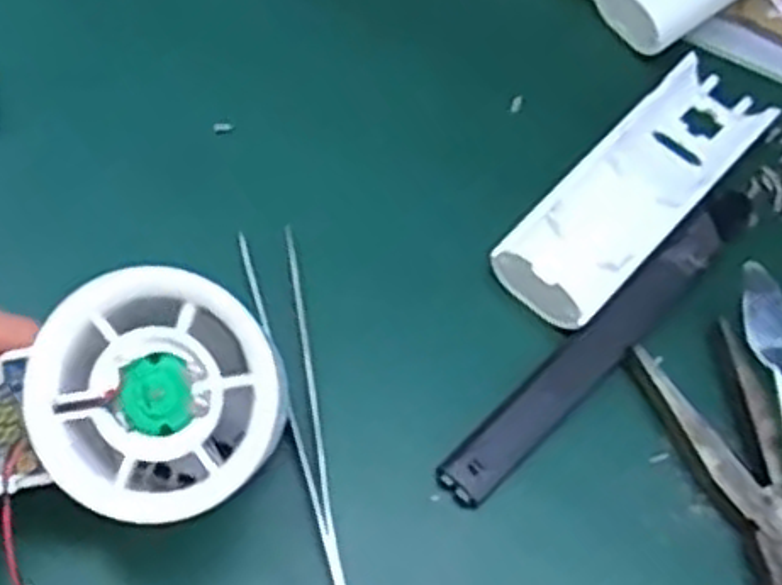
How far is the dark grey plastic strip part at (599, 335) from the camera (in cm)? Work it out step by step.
Edges: (449, 495), (747, 197)
Actual size ≈ 12.3 cm
Apparent size = √((747 − 449)² + (495 − 197)²) = 421 px
Focal length ≈ 1060 px
Distance from the camera = focal length × actual size / apparent size = 1060 × 12.3 / 421 = 31.0 cm
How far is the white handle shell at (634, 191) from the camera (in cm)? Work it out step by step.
Edges: (750, 97), (533, 314)
Actual size ≈ 9.4 cm
Apparent size = √((750 − 533)² + (314 − 97)²) = 307 px
Distance from the camera = focal length × actual size / apparent size = 1060 × 9.4 / 307 = 32.5 cm
